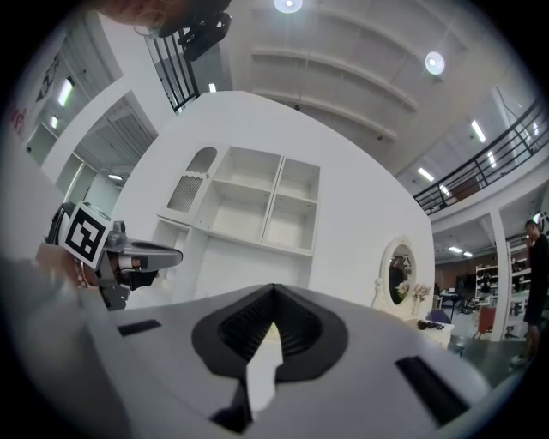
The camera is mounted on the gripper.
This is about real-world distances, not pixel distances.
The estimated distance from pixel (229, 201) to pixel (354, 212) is 106cm.
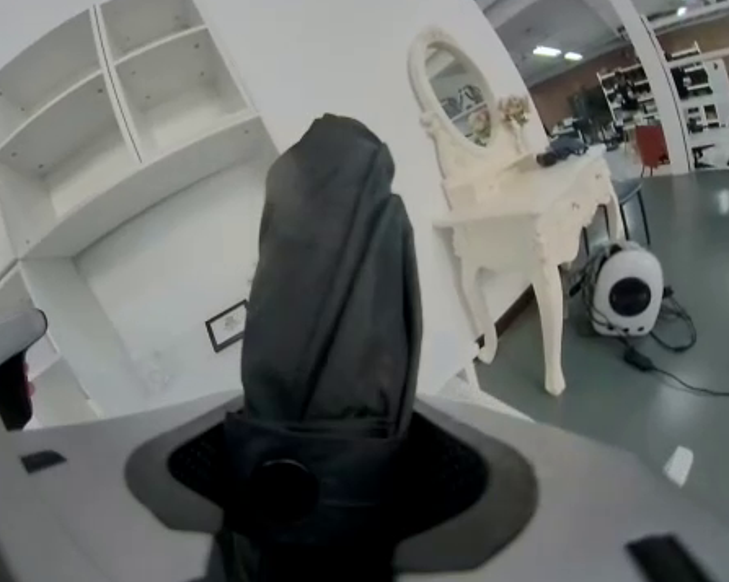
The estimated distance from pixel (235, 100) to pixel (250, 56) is 34cm.
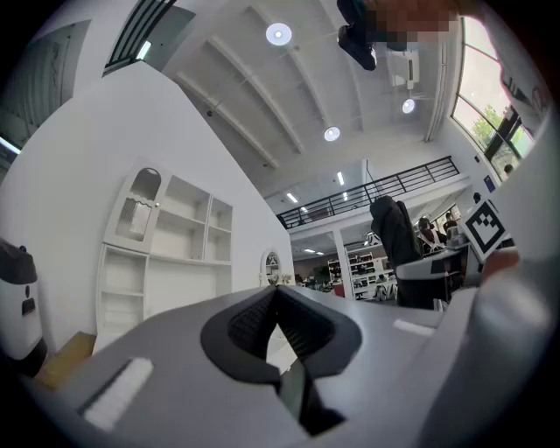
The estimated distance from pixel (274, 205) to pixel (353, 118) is 553cm.
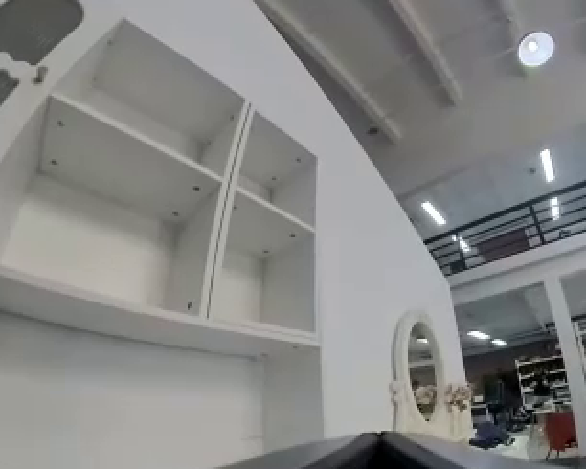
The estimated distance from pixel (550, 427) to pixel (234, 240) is 486cm.
